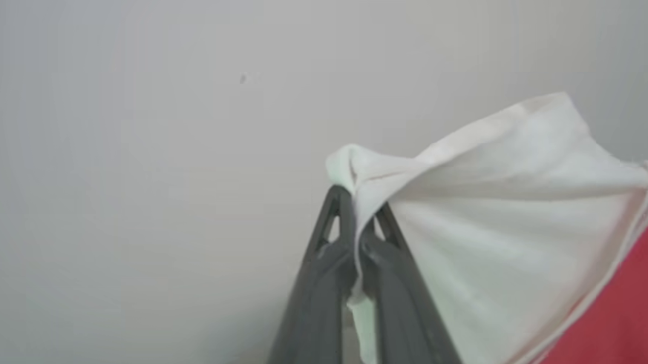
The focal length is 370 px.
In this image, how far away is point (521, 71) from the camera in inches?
16.66

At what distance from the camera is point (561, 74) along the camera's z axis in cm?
42.0

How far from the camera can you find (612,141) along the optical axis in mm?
481

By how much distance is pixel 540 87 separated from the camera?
42.6cm

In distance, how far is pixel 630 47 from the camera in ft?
1.35

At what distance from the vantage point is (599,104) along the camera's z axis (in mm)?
439

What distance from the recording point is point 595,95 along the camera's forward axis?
431 millimetres

